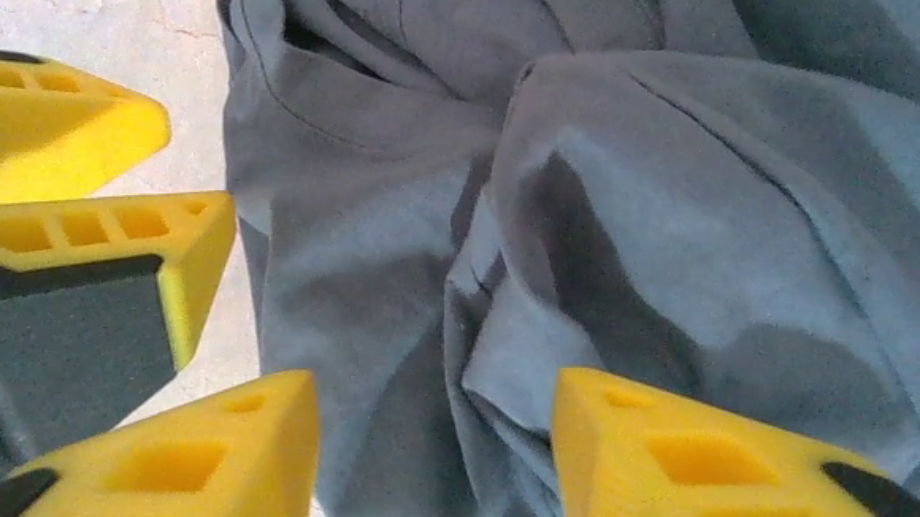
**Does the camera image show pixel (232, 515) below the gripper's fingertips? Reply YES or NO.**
YES

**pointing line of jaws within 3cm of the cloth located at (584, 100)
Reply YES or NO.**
NO

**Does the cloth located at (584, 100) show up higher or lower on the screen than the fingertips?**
higher

